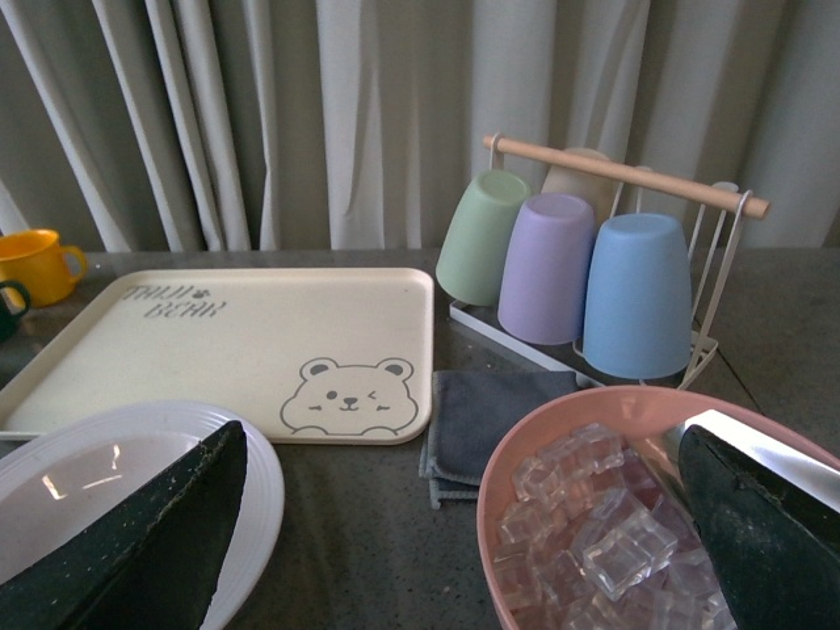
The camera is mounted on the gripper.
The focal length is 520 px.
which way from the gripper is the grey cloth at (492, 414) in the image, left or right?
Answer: right
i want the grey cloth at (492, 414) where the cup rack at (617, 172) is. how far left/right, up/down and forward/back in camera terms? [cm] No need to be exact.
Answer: right: 11 cm / up: 20 cm / forward: 2 cm
